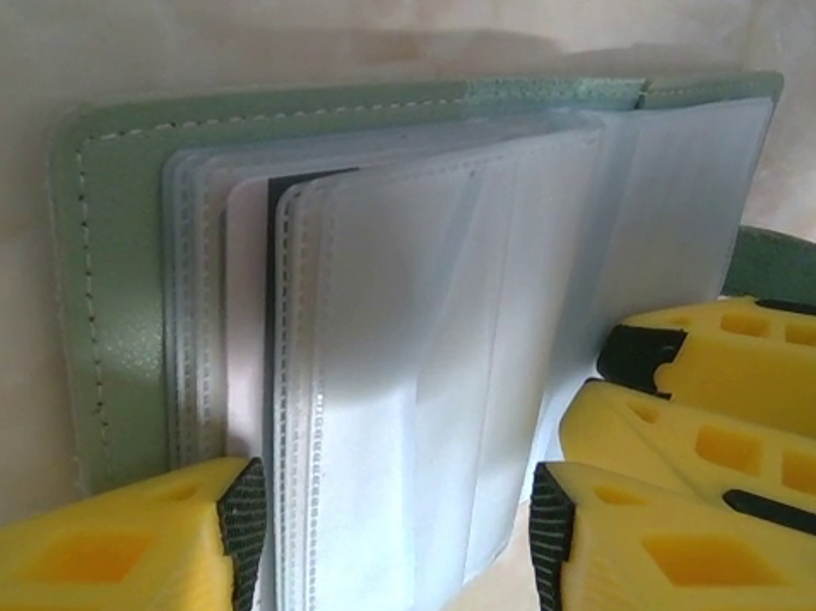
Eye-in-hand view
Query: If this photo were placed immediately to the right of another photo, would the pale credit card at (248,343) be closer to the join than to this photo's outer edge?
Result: yes
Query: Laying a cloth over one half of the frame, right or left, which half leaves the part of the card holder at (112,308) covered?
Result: left
